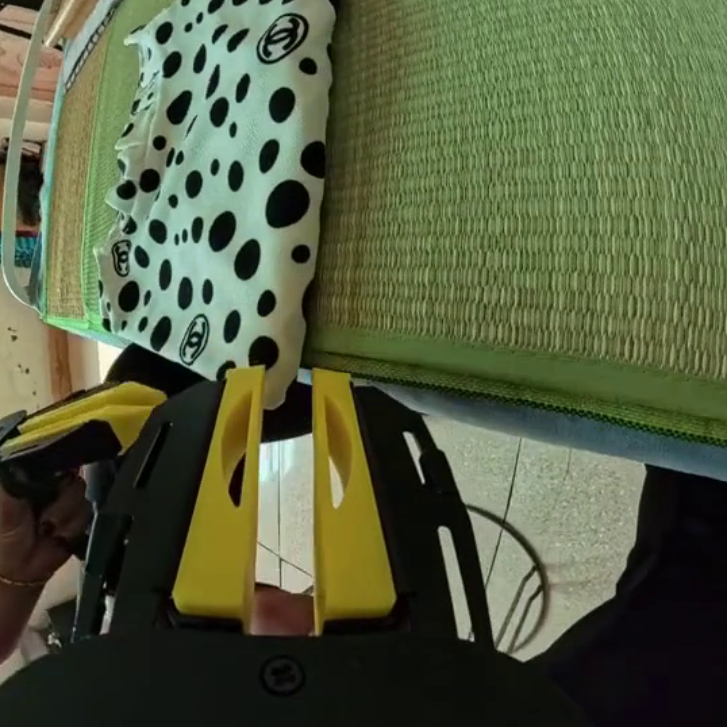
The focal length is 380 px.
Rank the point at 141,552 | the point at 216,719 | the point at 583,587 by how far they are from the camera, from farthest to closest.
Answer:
the point at 583,587 → the point at 141,552 → the point at 216,719

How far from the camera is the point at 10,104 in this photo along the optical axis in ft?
3.348

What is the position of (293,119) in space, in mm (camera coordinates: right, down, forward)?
(-33, -140, 189)

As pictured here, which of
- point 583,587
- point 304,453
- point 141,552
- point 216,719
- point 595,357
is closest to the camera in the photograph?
point 216,719

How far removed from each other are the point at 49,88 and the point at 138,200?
185.8 centimetres

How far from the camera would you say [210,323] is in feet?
0.767

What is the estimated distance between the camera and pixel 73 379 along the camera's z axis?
2.444 m

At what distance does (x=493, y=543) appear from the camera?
2.344ft

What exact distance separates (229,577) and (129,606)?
0.062ft

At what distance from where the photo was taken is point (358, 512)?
0.076m

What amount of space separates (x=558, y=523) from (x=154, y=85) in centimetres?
88.5

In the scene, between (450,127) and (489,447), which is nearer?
(450,127)

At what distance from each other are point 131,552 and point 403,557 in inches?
2.08

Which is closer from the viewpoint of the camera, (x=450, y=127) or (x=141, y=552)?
(x=141, y=552)

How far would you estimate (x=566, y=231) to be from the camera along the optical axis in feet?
0.449

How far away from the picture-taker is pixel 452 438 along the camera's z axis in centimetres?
75.1

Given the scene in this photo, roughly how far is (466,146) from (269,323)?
0.135 m

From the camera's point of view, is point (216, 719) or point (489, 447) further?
point (489, 447)

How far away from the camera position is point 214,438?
0.281 feet

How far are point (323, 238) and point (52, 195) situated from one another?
765 millimetres

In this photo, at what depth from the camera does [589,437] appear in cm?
14.8

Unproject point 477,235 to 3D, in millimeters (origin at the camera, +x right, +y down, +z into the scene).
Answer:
(51, -54, 158)

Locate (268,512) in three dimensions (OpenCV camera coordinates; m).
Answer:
(-0.287, 0.472, 1.104)
